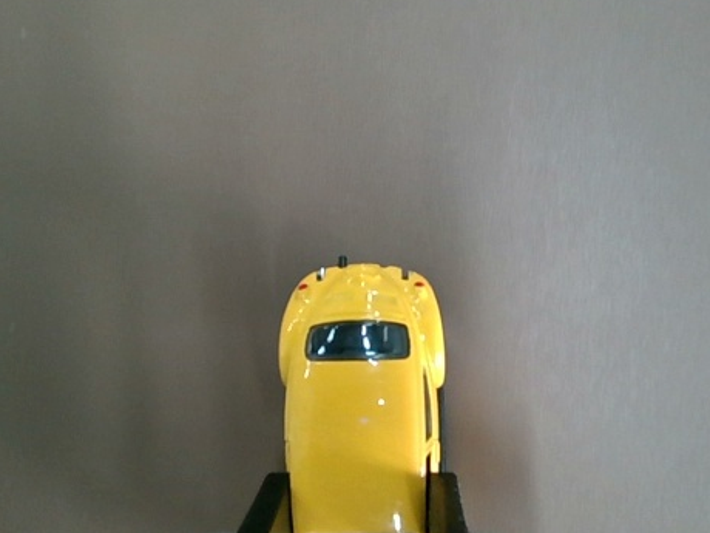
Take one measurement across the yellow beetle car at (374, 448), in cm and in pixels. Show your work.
Real size ~ 3.9 cm
Edge pixels: (286, 448), (440, 448)
Size in pixels = 440 - 286 = 154 px
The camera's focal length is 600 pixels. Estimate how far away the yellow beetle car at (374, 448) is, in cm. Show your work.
Depth = focal length * real size / size in pixels = 600 * 3.9 / 154 = 15.2 cm
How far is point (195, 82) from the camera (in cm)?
18.6
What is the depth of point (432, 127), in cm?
18.0
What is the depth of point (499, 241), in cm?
17.9
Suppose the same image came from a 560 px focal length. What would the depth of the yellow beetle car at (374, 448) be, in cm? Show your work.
Depth = focal length * real size / size in pixels = 560 * 3.9 / 154 = 14.2 cm
